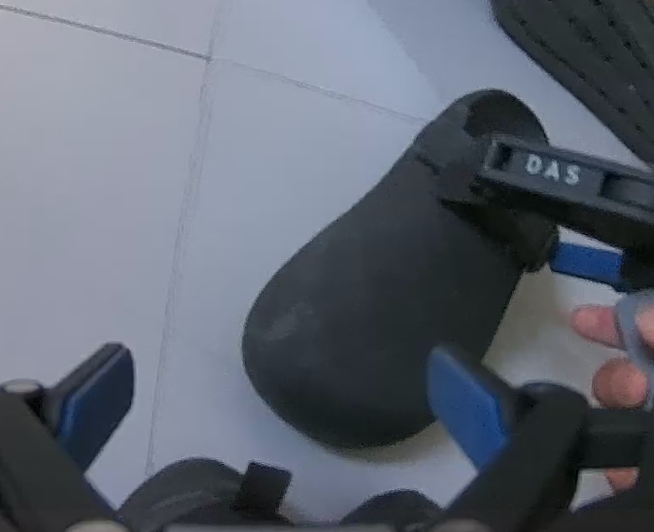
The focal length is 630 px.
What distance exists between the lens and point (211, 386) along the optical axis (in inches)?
11.88

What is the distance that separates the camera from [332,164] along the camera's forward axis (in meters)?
0.39

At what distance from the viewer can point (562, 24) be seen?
1.597 feet

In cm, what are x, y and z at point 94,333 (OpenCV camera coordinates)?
(-11.3, 3.5, 28.6)

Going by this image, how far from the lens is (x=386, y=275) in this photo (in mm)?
289

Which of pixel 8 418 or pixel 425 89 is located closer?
pixel 8 418

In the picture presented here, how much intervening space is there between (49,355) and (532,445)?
250 millimetres

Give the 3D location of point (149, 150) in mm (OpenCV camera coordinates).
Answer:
(-100, -64, 334)

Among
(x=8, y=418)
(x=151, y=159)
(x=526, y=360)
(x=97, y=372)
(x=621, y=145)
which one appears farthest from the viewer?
(x=621, y=145)

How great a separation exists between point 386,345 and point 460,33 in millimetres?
330

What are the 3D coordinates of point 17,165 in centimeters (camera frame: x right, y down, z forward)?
(-16.5, -5.1, 29.7)

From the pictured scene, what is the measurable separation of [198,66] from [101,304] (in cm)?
16.7

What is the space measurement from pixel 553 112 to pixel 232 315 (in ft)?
1.17

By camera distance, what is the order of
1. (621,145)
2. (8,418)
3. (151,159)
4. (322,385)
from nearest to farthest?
(8,418)
(322,385)
(151,159)
(621,145)

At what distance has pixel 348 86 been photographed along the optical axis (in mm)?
417

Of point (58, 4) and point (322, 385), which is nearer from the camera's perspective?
point (322, 385)

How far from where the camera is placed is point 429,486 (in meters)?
0.33

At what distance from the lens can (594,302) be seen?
17.45 inches

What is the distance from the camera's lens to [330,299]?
282 mm

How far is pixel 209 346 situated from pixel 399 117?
0.22 meters

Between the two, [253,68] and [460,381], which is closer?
[460,381]

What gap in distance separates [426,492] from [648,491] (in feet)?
0.91

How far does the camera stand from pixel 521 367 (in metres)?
0.39
